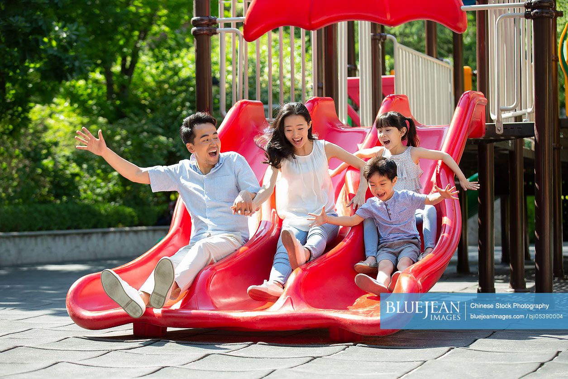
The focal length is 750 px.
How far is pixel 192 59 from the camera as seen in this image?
17.8 m

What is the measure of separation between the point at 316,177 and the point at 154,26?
488 inches

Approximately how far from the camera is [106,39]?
47.6ft

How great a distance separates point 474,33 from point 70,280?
13.8 m

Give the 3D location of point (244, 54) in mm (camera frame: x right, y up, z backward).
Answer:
(-388, 1320, -7340)

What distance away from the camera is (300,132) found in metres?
5.07

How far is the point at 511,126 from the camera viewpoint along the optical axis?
5.82 metres

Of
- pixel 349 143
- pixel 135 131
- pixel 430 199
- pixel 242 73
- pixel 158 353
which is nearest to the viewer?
pixel 158 353

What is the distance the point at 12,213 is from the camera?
11.7 metres

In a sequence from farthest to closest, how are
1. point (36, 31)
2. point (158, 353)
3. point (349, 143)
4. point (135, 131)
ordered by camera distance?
point (135, 131), point (36, 31), point (349, 143), point (158, 353)

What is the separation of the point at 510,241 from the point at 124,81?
10.9 meters

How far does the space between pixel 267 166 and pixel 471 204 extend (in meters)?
4.94

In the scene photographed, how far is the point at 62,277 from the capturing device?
9.14 m

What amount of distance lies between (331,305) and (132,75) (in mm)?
13320

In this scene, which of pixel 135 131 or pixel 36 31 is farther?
pixel 135 131

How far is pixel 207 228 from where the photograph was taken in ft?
16.3

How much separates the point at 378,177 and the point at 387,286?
744 millimetres

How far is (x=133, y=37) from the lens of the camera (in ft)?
51.3

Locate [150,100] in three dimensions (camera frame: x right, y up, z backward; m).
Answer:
(-2.97, 1.97, -16.66)

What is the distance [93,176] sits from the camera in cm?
1480

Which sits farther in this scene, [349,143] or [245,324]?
[349,143]

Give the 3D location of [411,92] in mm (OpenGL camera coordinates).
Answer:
(1339, 1020, -7926)

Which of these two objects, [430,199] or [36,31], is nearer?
[430,199]
